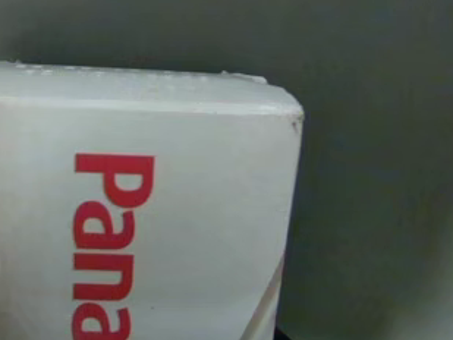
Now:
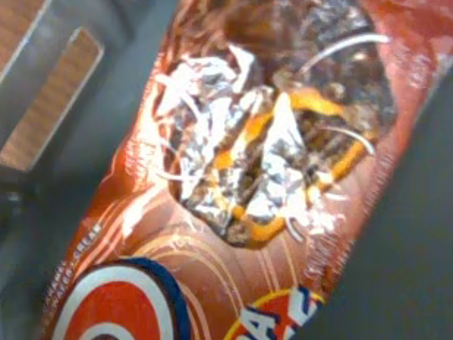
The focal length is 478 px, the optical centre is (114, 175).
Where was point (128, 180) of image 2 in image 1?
out of view
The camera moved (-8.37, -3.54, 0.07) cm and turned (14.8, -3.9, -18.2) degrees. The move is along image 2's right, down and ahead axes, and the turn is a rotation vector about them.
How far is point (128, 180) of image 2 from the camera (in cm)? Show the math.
Match in image 1: out of view, so can't triangulate
Depth by eye ≈ 8.7 cm
